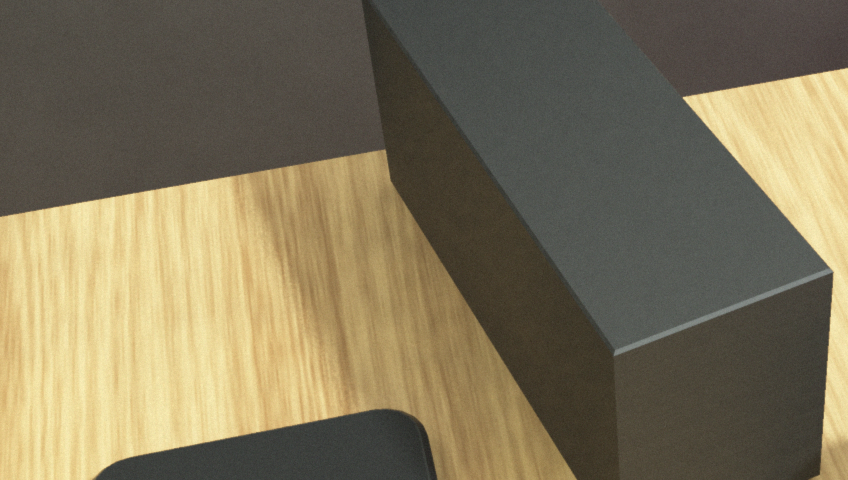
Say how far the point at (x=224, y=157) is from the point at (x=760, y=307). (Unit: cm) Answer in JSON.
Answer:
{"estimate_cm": 37.3}
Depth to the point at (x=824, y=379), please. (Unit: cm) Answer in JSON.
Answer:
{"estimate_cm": 35.5}
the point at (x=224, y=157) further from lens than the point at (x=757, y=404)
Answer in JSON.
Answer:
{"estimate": true}
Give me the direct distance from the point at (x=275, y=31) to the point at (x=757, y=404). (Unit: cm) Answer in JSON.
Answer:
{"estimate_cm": 33.1}
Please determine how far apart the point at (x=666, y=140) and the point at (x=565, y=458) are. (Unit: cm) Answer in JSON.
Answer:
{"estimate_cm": 7.2}
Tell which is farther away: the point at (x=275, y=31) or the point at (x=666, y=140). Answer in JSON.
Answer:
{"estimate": "point at (x=275, y=31)"}
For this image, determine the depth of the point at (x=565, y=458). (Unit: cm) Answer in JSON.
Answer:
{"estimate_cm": 38.5}
